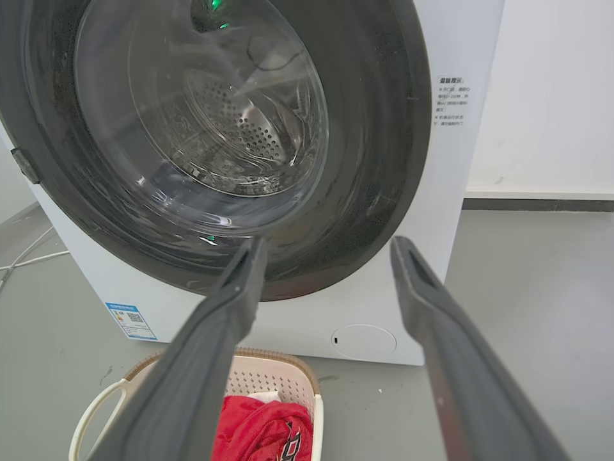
Query: Is the white wall at <560, 96> set back farther from the camera than the basket at <274, 385>? Return a boolean.
Result: True
Query: At what distance from the camera does the spot at <590, 246> appear in inches? Round it. Spell it out.
Result: Thirty-two inches
Query: Does the spot at <554, 361> appear deeper in the image than the spot at <393, 150>? Return a boolean.
Result: True
Query: The spot at <525, 119> — depth in inches? Round it. Spell it out.
Result: Thirty-three inches
Query: Of the spot at <249, 429> and the spot at <602, 335>, which sits deeper in the scene?
Result: The spot at <602, 335>
Query: i need the depth for the spot at <40, 411>
In inches, please. Round it. Spell it out.
Result: Twenty-five inches
Query: Give an estimate of the distance between the spot at <525, 119> and the white wall at <560, 96>. In inches, please. Round it. Spell it out.
Result: Four inches
Query: How long would a straight line from the basket at <274, 385> to the spot at <40, 411> be in inches? Round it. Spell it out.
Result: Nineteen inches
